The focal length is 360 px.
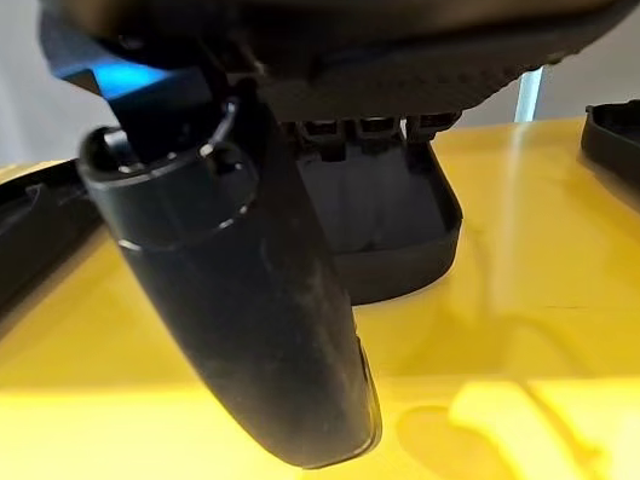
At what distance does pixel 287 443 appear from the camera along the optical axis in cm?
7.8

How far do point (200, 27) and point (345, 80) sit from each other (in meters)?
0.027

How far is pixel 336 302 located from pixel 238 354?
2.1 cm

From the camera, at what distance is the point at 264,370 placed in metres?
0.065

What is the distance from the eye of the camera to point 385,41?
0.056 meters

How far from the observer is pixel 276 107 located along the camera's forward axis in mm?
79

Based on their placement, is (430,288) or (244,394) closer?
(244,394)

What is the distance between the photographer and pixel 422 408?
14.3 cm

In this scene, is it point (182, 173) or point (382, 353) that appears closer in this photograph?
point (182, 173)

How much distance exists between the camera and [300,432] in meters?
0.076

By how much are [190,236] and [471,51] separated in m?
0.053

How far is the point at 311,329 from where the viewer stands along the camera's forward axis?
0.216 ft

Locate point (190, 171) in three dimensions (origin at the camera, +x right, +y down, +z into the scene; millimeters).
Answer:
(-17, -9, 48)

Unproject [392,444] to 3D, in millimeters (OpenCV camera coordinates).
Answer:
(28, 78, 134)

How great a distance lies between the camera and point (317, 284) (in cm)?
6.6

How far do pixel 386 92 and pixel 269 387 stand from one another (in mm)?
63

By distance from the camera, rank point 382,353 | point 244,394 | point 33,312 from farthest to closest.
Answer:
point 33,312
point 382,353
point 244,394

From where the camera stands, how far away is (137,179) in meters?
0.047

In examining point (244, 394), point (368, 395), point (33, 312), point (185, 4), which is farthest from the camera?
point (33, 312)

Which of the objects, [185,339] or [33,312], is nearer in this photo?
[185,339]

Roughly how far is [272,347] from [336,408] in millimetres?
26

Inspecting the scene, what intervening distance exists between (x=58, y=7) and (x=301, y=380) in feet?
0.220

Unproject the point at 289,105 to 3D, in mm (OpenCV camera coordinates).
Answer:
(-6, -29, 79)
